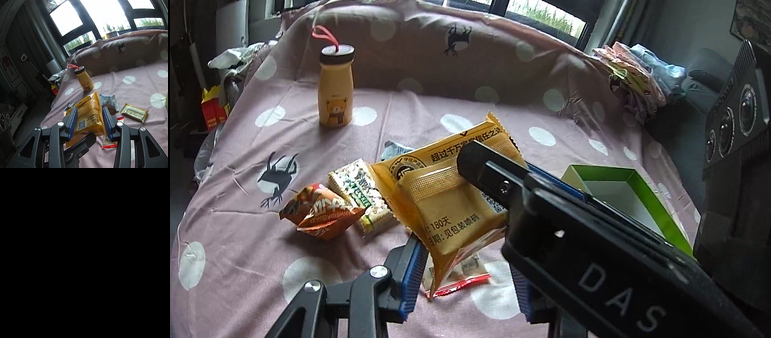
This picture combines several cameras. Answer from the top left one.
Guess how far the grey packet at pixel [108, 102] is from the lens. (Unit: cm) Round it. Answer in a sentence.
The distance from the camera to the grey packet at pixel [108, 102] is 26cm.
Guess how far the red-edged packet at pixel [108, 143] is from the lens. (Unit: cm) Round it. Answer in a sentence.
The distance from the camera to the red-edged packet at pixel [108, 143] is 17cm.
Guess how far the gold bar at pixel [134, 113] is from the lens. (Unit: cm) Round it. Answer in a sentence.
The distance from the camera to the gold bar at pixel [134, 113] is 20cm.
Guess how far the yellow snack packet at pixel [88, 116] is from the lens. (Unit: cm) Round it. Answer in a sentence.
The distance from the camera to the yellow snack packet at pixel [88, 116] is 10cm.
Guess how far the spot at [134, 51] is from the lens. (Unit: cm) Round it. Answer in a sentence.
The distance from the camera to the spot at [134, 51] is 43cm.
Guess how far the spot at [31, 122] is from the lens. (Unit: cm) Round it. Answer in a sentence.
The distance from the camera to the spot at [31, 122] is 124cm.
